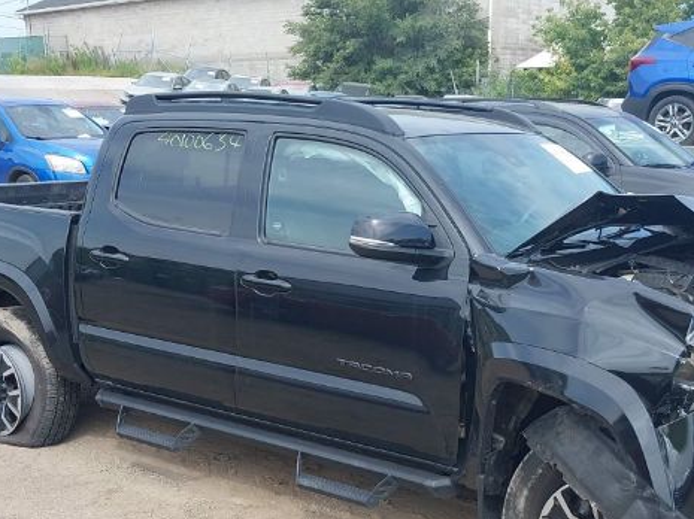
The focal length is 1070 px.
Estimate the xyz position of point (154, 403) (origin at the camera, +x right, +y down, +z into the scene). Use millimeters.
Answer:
(-966, 725, 5382)

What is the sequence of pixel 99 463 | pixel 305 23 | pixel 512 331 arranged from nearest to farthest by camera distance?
pixel 512 331 < pixel 99 463 < pixel 305 23

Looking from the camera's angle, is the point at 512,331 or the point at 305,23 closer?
the point at 512,331

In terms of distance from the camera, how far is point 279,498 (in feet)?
17.3

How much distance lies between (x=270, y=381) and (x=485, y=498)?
1145 mm

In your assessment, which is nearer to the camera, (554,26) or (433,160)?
(433,160)

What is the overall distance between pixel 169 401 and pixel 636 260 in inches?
94.8

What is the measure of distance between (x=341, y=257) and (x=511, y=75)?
2742cm

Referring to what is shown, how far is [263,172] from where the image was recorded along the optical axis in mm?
4913

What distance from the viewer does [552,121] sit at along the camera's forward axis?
10.2 meters

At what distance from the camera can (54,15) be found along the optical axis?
178ft

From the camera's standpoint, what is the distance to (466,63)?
32.5 metres

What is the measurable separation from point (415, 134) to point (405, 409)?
1.21 metres

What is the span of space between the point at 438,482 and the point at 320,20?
90.8ft

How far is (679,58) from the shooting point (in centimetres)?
1297

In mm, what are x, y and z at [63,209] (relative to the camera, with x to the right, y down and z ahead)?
(-1666, -290, 6408)

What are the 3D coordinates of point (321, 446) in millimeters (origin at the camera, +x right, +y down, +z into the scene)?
(-112, 828, 4690)

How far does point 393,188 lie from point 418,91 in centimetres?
2724

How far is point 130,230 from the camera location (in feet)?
17.5

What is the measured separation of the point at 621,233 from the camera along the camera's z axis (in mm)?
4440

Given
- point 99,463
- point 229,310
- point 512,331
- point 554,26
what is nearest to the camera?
point 512,331

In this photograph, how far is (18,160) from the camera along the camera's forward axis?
13629 millimetres
